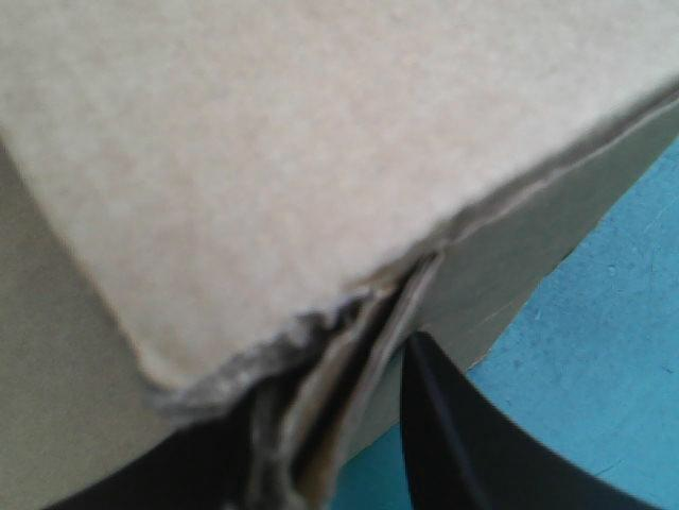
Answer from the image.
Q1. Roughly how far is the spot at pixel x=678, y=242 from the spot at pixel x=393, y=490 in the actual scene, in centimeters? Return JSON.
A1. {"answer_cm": 18.1}

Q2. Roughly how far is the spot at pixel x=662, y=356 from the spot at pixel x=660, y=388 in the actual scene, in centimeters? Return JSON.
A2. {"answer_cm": 1.5}

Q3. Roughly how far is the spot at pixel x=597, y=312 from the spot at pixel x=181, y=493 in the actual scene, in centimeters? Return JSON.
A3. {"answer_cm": 23.4}

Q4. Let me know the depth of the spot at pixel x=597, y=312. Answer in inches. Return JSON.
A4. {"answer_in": 9.8}

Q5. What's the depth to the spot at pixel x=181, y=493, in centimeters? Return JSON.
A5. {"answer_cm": 6.2}

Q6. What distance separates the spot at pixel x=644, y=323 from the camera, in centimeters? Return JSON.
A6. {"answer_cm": 24.5}

